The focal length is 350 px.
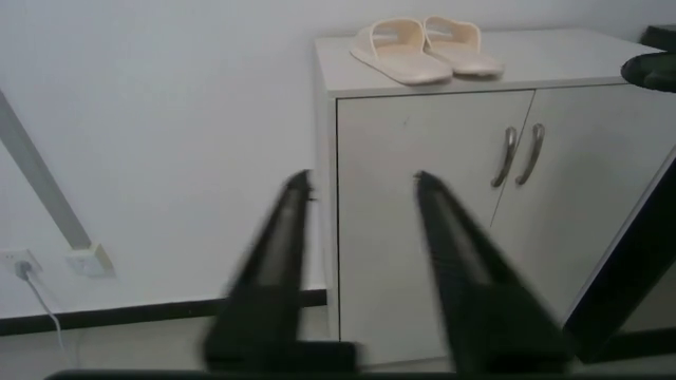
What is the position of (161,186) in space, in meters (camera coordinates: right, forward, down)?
(-0.359, 0.695, -0.013)

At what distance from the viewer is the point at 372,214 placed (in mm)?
464

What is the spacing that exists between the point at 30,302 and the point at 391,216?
3.042 feet

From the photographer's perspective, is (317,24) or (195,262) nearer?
(317,24)

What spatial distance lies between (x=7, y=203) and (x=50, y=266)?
17.6cm

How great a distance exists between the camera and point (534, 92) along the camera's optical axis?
397mm

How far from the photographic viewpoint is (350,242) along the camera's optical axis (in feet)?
1.598

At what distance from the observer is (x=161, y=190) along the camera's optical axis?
0.700m

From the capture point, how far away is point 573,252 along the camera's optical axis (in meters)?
0.580

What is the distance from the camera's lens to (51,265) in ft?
2.526

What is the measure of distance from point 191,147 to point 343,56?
0.364m

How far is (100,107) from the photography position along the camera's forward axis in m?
0.600

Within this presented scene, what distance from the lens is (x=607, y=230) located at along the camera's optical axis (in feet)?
1.824

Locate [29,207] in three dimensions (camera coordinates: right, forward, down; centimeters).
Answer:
(-62.2, 68.3, 3.1)

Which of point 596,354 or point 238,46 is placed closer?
point 238,46

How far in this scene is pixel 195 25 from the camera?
1.814ft

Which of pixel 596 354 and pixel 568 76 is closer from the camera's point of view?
pixel 568 76

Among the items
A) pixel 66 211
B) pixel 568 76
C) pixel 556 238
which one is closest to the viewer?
pixel 568 76

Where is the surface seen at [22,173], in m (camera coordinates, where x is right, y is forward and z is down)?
(-0.595, 0.640, -0.035)

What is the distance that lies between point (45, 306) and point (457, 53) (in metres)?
1.055

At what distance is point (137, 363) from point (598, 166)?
101.2 cm

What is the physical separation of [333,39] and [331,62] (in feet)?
0.534

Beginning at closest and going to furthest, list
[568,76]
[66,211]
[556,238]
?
1. [568,76]
2. [556,238]
3. [66,211]
